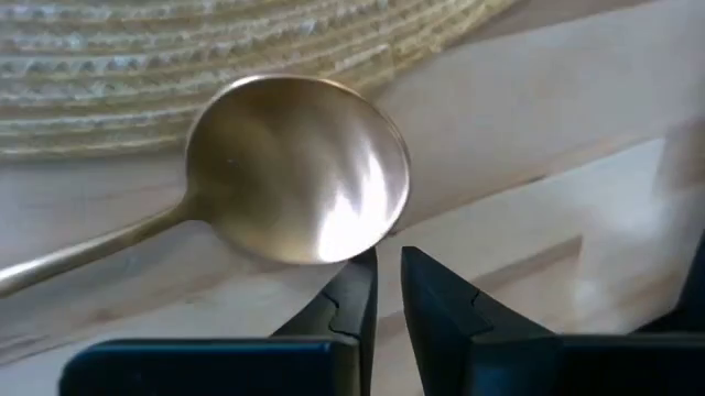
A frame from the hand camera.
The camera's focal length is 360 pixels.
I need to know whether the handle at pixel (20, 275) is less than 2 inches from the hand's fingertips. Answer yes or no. No.
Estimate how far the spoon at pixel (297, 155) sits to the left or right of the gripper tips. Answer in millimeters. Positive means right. -27
